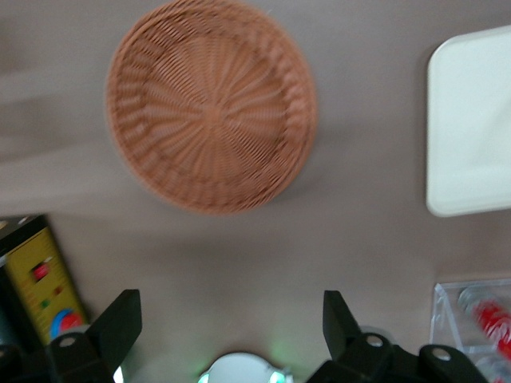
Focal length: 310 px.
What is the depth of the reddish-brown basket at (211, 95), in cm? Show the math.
Real span ≈ 28.7 cm
Edges: (107, 106), (315, 106)
Span in pixels = 315 − 107 = 208 px
Distance from the camera = focal length × real span ÷ span in pixels = 310 × 28.7 ÷ 208 = 42.8 cm
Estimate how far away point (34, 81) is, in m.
0.477
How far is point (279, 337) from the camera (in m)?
0.641
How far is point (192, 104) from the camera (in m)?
0.465
